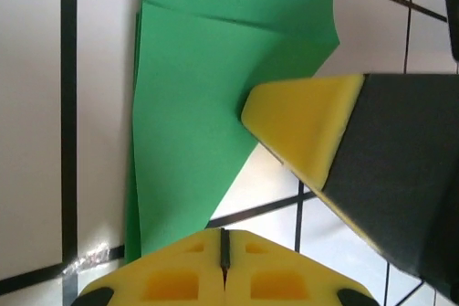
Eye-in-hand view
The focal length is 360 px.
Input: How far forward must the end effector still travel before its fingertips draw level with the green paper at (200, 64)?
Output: 0.042 metres.
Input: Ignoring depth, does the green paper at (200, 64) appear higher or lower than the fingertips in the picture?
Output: Higher.
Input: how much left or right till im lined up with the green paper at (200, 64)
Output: Left: 0.008 metres.
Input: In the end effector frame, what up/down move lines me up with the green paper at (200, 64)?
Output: Up: 0.036 metres.
